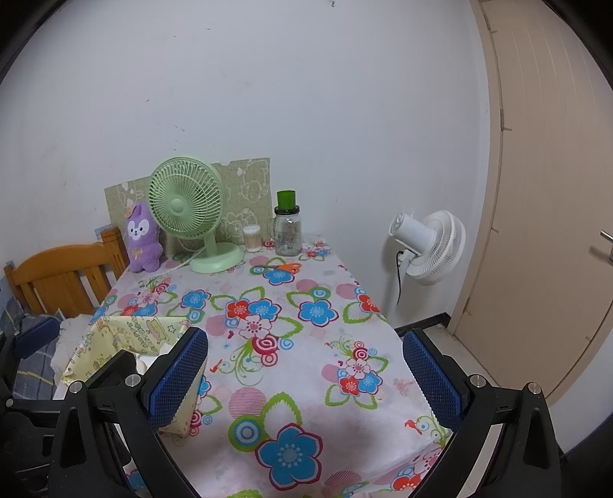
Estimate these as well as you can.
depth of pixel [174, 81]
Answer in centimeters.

48.1

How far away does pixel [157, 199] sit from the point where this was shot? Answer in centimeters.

47.9

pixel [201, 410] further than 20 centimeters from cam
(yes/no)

yes

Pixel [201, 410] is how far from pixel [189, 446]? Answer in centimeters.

6.4

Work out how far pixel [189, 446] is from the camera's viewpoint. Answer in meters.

0.215

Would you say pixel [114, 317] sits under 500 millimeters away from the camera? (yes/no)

yes

